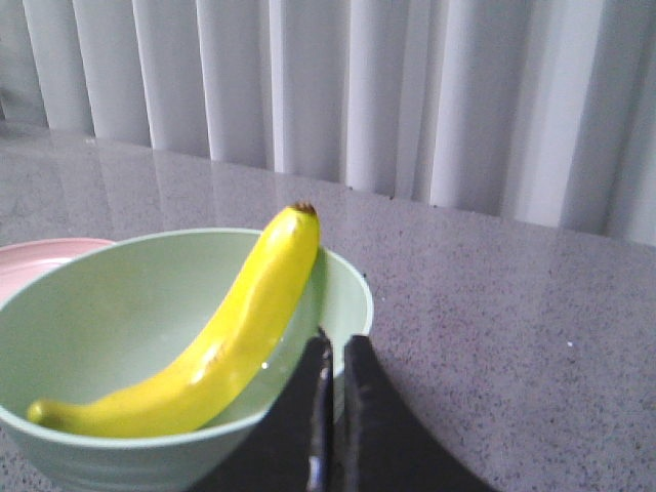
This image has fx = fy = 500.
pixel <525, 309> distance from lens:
17.4 inches
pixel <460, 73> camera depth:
23.4 inches
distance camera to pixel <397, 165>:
27.8 inches
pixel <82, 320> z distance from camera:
12.1 inches
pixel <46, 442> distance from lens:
7.2 inches
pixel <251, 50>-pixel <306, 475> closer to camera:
pixel <306, 475>
